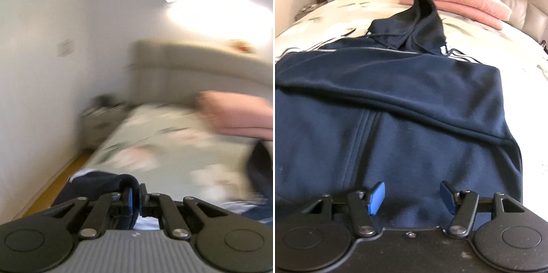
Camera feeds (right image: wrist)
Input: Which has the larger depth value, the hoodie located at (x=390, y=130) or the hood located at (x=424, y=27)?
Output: the hood
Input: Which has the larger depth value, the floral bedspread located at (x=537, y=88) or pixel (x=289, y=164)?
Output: the floral bedspread located at (x=537, y=88)
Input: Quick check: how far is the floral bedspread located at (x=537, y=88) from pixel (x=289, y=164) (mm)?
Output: 676 mm
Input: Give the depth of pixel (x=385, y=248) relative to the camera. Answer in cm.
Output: 4.5 cm
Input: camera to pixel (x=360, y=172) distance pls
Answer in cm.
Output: 17.7 cm
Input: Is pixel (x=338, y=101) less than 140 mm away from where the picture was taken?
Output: no
